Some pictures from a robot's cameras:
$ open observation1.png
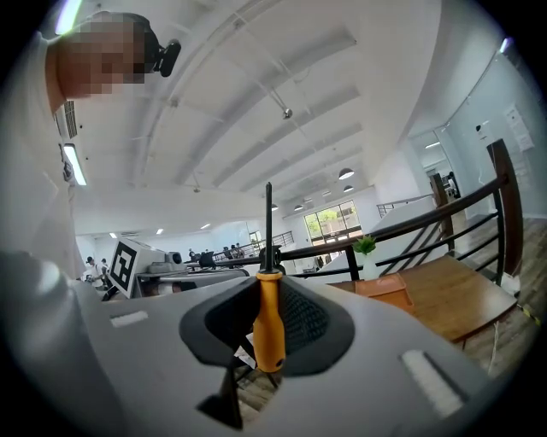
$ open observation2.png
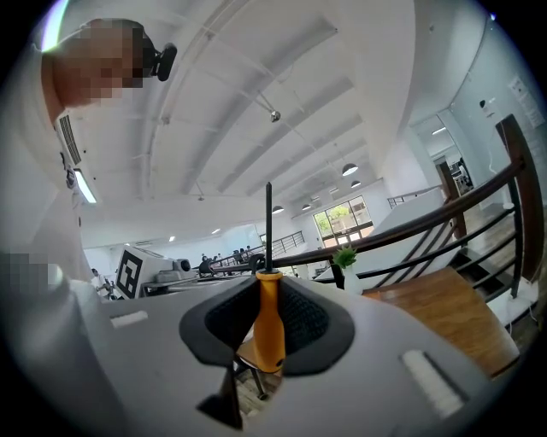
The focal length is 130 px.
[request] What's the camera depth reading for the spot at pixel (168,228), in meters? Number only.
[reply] 4.08
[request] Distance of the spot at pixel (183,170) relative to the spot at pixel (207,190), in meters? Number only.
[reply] 1.69
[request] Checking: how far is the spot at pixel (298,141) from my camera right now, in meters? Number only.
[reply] 3.82
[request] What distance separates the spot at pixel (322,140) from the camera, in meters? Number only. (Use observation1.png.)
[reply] 4.03
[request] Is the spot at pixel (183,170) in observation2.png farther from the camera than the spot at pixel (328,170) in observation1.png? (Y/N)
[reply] N
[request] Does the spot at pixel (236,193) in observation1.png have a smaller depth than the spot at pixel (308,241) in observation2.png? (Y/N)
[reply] Y
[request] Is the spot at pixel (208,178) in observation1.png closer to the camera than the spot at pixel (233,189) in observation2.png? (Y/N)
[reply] Y
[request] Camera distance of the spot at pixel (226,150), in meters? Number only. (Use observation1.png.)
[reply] 3.44
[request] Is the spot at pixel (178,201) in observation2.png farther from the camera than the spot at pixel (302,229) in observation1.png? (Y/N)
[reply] N
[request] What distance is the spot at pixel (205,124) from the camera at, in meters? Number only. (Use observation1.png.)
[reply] 2.30
